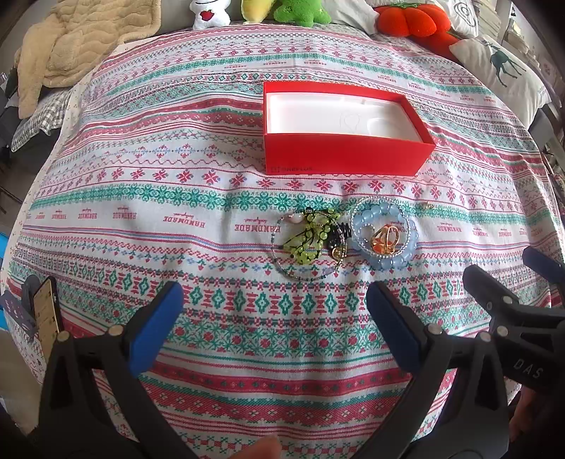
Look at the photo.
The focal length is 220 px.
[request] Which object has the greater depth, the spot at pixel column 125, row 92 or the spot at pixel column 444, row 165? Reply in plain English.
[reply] the spot at pixel column 125, row 92
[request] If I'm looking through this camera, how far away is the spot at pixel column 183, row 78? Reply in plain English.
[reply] Roughly 27.4 centimetres from the viewpoint.
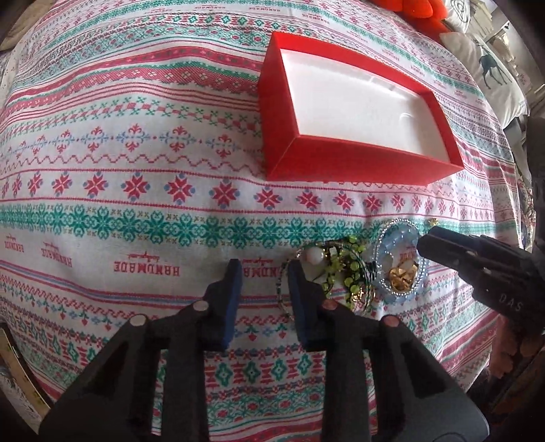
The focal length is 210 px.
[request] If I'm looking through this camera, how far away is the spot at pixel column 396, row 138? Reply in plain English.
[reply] Roughly 13.2 centimetres from the viewpoint.
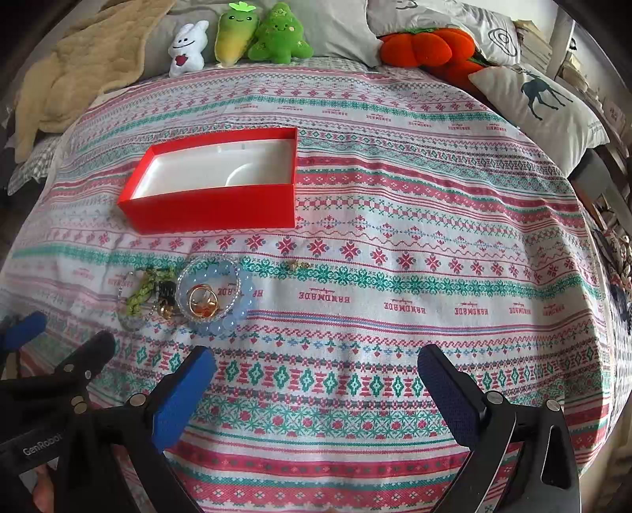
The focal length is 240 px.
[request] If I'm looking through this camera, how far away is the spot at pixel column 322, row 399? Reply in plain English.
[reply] Roughly 16.0 centimetres from the viewpoint.
